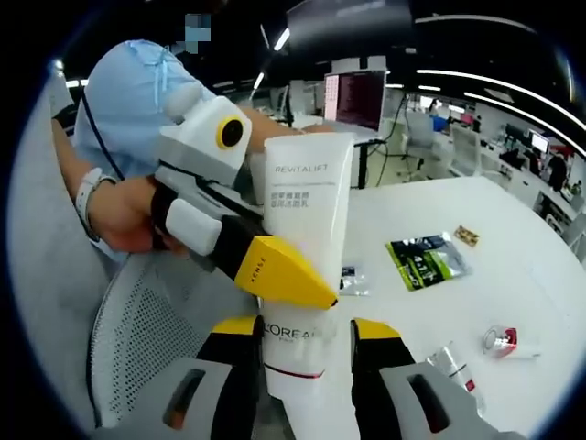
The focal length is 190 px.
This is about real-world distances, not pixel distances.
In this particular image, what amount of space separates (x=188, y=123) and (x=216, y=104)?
25 mm

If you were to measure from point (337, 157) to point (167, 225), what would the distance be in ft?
0.319

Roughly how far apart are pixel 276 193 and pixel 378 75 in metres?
0.617

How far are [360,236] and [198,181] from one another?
0.310 m

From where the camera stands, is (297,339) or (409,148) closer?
(297,339)

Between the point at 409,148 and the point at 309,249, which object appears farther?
the point at 409,148

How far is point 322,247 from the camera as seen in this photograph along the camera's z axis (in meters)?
0.094

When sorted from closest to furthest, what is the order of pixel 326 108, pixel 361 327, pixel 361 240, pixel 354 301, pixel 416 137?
pixel 361 327, pixel 354 301, pixel 361 240, pixel 326 108, pixel 416 137

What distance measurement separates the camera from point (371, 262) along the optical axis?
311 millimetres

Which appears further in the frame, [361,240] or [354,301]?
[361,240]

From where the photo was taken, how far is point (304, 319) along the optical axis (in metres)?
0.093

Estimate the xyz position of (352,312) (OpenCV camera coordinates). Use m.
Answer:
(0.063, 0.111, 0.241)

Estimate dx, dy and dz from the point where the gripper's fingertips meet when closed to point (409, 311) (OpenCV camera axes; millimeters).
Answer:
(136, 59, 101)

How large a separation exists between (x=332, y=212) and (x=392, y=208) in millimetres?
404

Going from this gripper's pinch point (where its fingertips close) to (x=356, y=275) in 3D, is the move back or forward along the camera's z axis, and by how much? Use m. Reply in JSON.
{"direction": "forward", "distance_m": 0.164}

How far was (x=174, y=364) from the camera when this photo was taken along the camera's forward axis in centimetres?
4.9

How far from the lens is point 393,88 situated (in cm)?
366.3

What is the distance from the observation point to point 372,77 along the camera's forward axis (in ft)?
1.489

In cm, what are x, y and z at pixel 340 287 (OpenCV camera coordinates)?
(5.2, 8.5, 27.6)

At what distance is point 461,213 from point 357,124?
0.455 m

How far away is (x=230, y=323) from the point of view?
90mm

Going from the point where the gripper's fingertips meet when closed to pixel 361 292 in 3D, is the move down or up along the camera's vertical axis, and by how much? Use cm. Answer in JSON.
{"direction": "down", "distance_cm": 3.6}

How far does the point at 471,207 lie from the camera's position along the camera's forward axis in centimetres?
43.8

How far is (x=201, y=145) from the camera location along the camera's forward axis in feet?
0.362

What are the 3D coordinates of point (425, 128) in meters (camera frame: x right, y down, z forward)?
(1.607, -1.355, 1.974)

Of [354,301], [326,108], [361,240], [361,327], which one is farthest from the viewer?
[326,108]

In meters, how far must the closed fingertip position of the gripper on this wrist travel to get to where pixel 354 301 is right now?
0.147
